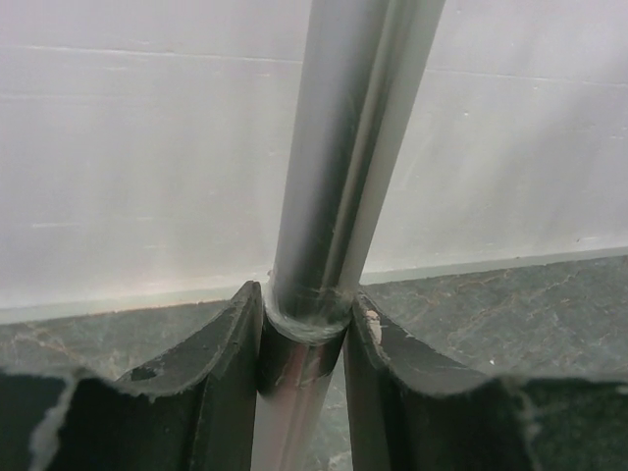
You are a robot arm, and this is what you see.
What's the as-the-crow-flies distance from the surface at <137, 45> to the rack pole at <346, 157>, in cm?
27.9 cm.
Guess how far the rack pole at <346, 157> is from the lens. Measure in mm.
90 mm.
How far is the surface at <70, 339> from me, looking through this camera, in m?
0.380 m.
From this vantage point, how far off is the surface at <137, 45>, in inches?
11.9 in.
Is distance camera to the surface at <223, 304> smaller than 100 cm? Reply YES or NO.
YES.
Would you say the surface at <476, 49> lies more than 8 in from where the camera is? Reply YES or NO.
YES.
